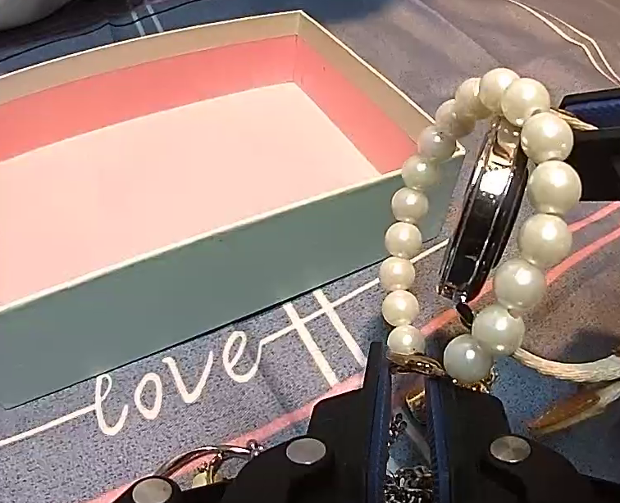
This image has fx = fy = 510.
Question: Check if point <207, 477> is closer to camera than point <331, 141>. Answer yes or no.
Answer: yes

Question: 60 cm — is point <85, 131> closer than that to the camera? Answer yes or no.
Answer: yes

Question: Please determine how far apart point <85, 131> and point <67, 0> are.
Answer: 17.4 cm or so.

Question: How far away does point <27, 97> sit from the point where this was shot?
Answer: About 22.6 cm.

